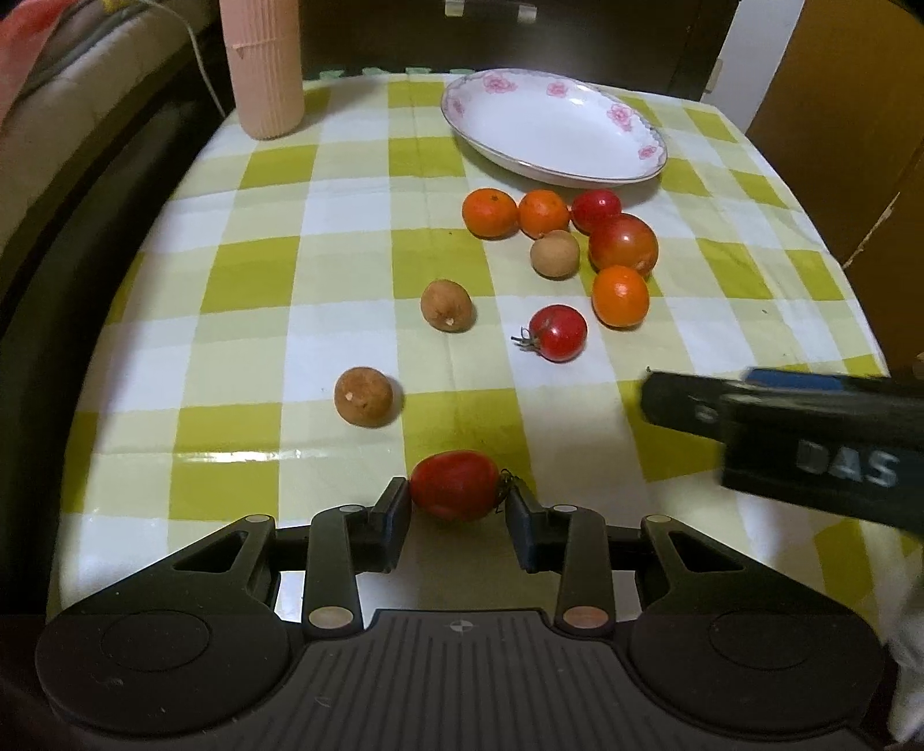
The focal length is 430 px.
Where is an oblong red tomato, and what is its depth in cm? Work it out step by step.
Pixel: (454, 486)
Edges: (455, 450), (455, 520)
Size in pixels = 520 - 450 = 70 px
Real size ≈ 2.4 cm
Depth = focal length * real size / size in pixels = 430 * 2.4 / 70 = 14.7 cm
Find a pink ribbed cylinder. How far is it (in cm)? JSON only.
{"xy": [265, 70], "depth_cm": 22.6}
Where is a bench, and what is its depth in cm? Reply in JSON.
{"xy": [260, 278], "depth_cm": 21.8}
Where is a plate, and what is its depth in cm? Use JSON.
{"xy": [647, 168], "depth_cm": 27.3}
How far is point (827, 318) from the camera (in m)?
0.258
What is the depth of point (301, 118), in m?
0.291
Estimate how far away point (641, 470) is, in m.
0.192
